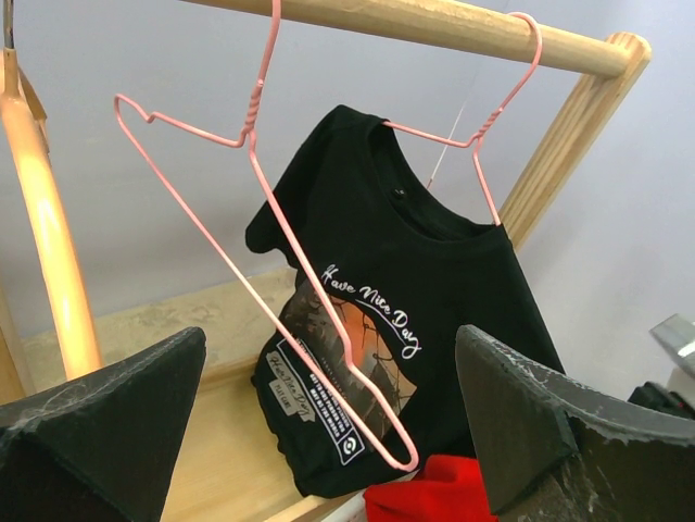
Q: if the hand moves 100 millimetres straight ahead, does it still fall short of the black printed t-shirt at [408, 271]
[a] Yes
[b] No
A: a
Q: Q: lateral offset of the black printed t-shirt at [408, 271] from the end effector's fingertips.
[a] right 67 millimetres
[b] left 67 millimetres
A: a
